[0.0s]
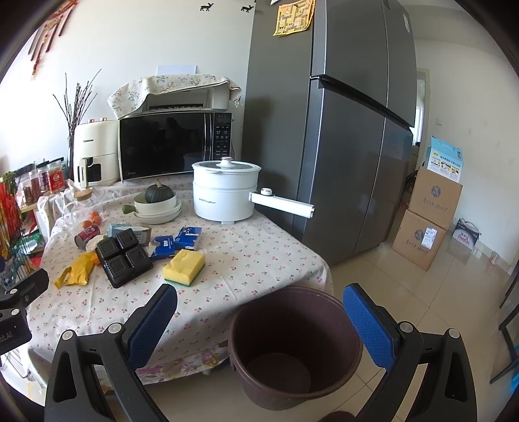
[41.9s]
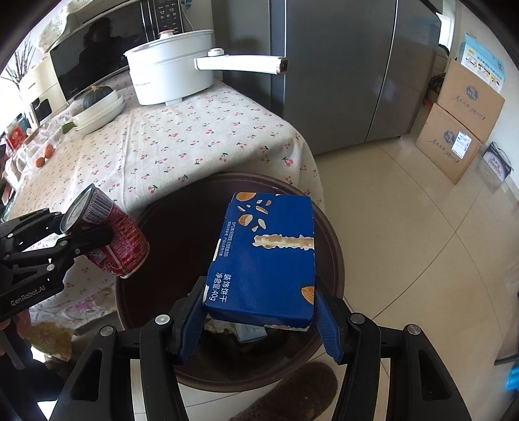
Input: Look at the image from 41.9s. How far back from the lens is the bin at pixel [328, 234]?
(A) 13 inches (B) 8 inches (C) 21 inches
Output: (B)
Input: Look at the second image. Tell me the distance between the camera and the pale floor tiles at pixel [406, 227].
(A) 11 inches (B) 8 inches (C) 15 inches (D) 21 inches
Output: (D)
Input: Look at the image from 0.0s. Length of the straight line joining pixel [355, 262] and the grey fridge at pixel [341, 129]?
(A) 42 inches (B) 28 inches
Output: (B)
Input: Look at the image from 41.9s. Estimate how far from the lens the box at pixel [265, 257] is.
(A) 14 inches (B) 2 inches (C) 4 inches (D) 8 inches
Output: (C)
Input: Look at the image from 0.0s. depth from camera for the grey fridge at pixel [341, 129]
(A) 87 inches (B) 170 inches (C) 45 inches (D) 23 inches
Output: (D)
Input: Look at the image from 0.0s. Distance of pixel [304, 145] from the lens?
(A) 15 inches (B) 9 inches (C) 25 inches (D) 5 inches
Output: (C)
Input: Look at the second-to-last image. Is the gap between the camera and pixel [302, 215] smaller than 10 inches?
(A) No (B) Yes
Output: (A)
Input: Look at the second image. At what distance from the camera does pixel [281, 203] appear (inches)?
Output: 6 inches
